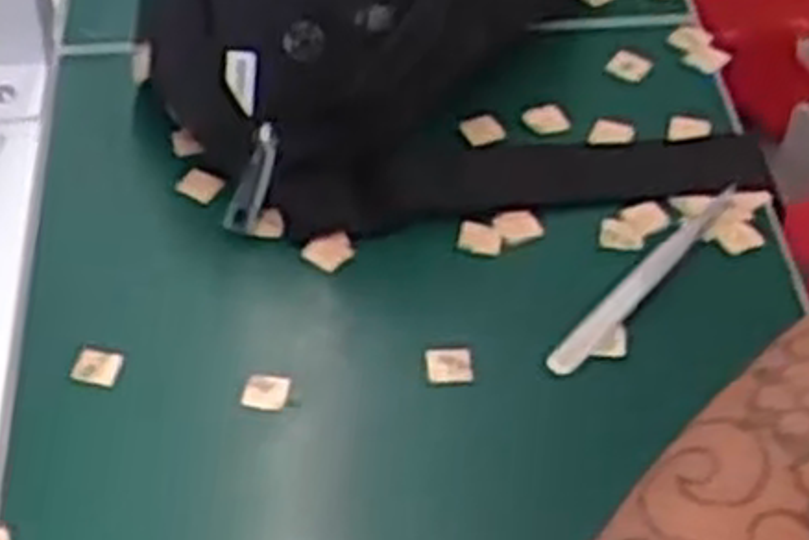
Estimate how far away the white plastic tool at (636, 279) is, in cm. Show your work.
Opposite edges: (735, 190), (551, 374)
Physical size parallel to the image plane ≈ 10.0 cm
Apparent size = √((735 − 551)² + (374 − 190)²) = 260 px
Focal length ≈ 1400 px
Depth = focal length × physical size / apparent size = 1400 × 10.0 / 260 = 53.8 cm
